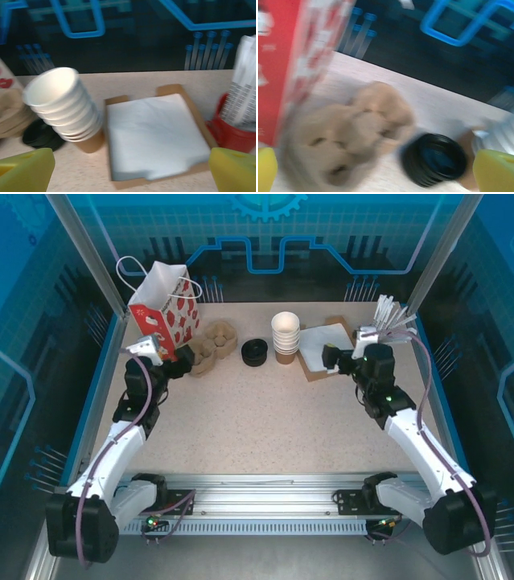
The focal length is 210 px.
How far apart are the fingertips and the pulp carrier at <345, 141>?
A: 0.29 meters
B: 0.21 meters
B
